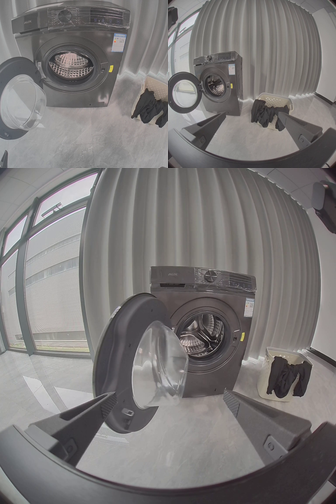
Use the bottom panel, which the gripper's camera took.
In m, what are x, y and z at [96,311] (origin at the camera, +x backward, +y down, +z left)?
(-0.940, -0.234, 0.661)

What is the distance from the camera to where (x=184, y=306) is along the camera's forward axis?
0.560m

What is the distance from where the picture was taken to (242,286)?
511 mm

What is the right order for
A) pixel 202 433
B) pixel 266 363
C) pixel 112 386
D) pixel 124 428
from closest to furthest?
pixel 112 386 → pixel 124 428 → pixel 202 433 → pixel 266 363

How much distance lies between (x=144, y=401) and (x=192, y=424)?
19.92 inches

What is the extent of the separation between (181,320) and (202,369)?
0.338 meters

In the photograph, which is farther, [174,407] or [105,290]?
[105,290]

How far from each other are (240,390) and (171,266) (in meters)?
1.031

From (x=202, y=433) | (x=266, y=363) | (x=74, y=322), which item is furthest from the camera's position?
(x=74, y=322)

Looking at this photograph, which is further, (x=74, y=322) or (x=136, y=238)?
(x=74, y=322)

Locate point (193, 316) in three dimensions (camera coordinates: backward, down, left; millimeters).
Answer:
(-573, -100, -132)

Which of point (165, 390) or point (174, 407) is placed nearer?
point (165, 390)

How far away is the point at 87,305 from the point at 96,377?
1.010 meters

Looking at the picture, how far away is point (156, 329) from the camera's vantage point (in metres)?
0.332

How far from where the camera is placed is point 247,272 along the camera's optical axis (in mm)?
843

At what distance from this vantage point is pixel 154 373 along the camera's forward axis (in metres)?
0.264

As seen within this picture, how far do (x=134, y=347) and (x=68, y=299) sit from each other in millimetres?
1528

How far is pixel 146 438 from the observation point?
48.1cm

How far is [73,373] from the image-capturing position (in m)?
0.958

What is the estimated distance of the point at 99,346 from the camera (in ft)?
0.590

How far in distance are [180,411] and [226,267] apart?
1.202 m

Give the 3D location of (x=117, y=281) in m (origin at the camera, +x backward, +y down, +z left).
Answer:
(-0.871, -0.467, 0.437)

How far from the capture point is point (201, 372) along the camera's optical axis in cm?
69.0
